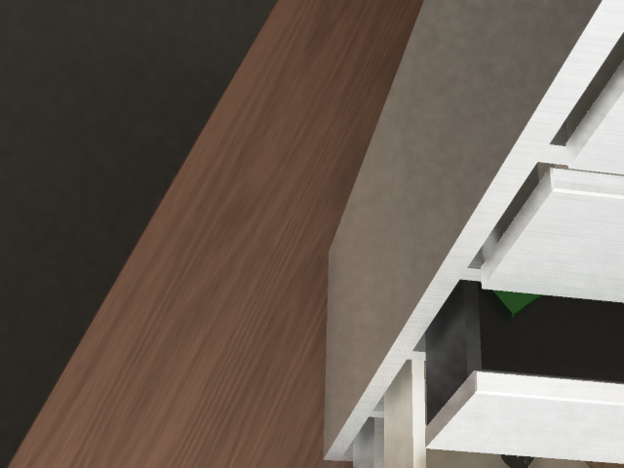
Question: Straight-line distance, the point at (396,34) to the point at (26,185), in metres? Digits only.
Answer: 0.945

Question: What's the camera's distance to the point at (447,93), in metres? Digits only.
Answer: 0.546

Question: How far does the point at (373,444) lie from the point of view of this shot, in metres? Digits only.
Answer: 0.754

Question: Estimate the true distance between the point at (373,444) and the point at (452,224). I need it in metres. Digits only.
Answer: 0.296

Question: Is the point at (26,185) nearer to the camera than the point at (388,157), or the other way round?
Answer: point at (388,157)

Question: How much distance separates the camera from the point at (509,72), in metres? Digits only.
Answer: 0.438

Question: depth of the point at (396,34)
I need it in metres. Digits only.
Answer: 1.065

